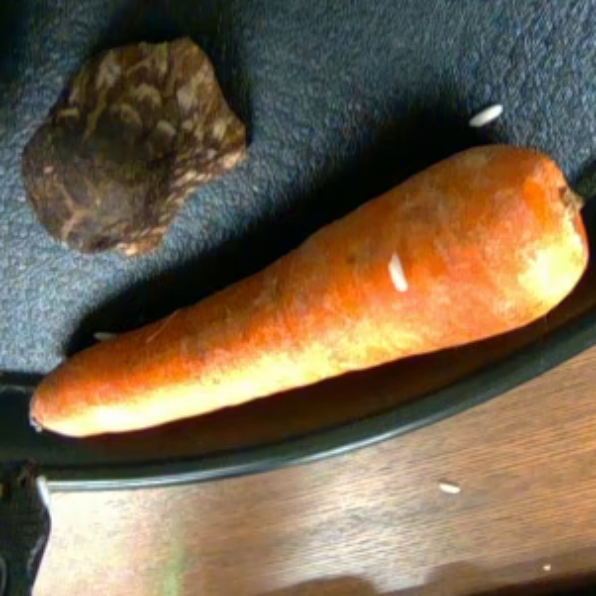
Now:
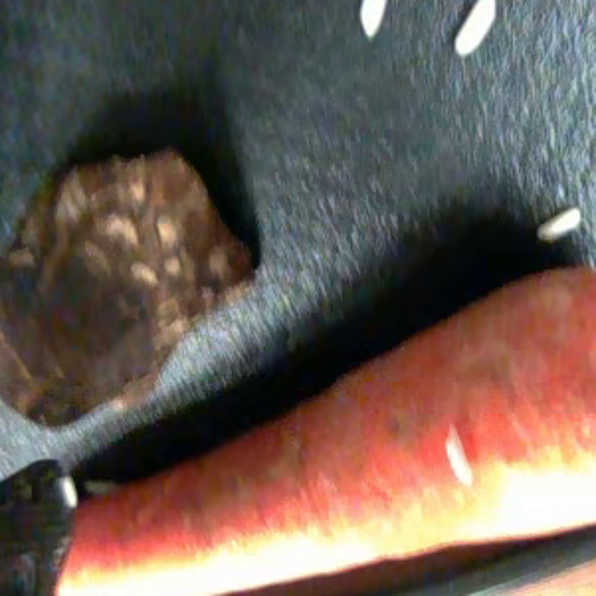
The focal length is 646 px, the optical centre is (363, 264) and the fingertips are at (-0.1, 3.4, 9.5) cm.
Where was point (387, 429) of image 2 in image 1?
[346, 259]
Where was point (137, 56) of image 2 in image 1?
out of view
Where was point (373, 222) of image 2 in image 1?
[342, 108]
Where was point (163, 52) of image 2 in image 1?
out of view
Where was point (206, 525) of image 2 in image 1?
[200, 347]
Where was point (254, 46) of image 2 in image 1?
out of view
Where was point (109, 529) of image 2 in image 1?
[119, 358]
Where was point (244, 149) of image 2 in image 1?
[244, 42]
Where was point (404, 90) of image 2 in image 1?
out of view
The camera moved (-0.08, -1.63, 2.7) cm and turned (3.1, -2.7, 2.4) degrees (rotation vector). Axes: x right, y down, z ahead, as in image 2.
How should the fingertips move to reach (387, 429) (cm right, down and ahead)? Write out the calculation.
Match in image 1: (346, 259)
Lens distortion: small
Corrected for the turn = (346, 259) rotated by (-3.1, 2.7, -2.4) degrees = (377, 294)
Shift in y = 294 - 429 = -135 px
Pixels from centre = 294 - 264 = 30 px
Depth = (focal length · move down - pixels from centre · move ahead) / shift = (646 · (-1.63) - 30 · 2.7) / (-135) = (-1052.98 - 81) / (-135) = -1133.98 / (-135) = 8.4 cm
Right of the camera = (x - centre x) · depth / focal length = (387 - 363) · 8.4 / 646 = 0.3 cm
Down from the camera = (y - centre y) · depth / focal length = (429 - 264) · 8.4 / 646 = 2.1 cm
Offset = (right, down, depth) - fingertips = (0.3, 2.1, 8.4) - (-0.1, 3.4, 9.5) = (0.4, -1.3, -1.1) cm
Is that point where the fingertips would close? maybe
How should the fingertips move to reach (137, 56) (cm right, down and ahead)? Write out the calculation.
Match in image 1: out of view, so can't triangulate
Depth by eye ≈ 8.1 cm
Right of the camera = (x - centre x) · depth / focal length = (137 - 363) · 8.1 / 646 = -2.8 cm
Down from the camera = (y - centre y) · depth / focal length = (56 - 264) · 8.1 / 646 = -2.6 cm
Offset = (right, down, depth) - fingertips = (-2.8, -2.6, 8.1) - (-0.1, 3.4, 9.5) = (-2.7, -6.0, -1.4) cm
Is that point where the fingertips would close? no
